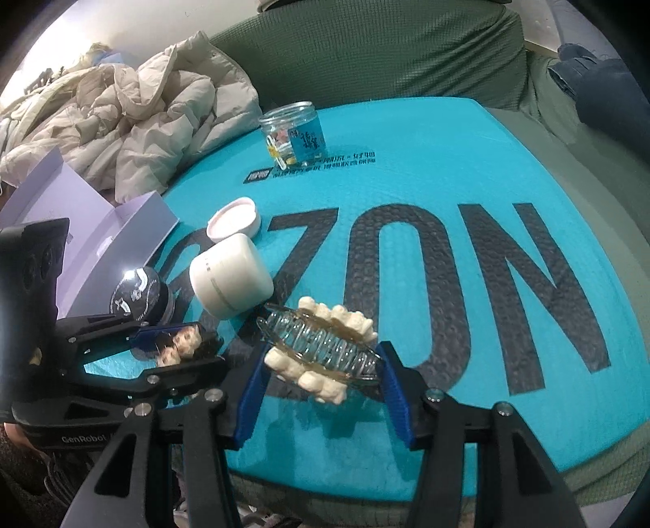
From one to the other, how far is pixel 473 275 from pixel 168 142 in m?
0.56

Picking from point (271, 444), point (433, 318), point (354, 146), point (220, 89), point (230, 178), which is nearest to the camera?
point (271, 444)

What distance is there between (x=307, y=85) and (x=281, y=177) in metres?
0.37

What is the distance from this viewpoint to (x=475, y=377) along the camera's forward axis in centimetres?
11.3

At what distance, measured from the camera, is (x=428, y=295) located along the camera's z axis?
155 millimetres

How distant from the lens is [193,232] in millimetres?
281

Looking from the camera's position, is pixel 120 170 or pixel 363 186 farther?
pixel 120 170

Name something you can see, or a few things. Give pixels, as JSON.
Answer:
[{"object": "crumpled beige puffer jacket", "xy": [134, 114]}]

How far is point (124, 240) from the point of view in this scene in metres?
0.23

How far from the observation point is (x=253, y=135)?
0.48 metres

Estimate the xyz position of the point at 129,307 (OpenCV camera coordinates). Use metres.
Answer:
(-0.172, 0.024, 0.173)

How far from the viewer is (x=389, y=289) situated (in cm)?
16.6

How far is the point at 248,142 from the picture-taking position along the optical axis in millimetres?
452

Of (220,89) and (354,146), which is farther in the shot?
(220,89)

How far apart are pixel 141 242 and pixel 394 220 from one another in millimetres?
292

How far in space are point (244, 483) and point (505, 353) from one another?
18.4cm

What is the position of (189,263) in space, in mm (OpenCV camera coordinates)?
(-145, -18, 246)

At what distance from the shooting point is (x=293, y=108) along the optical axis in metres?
0.28
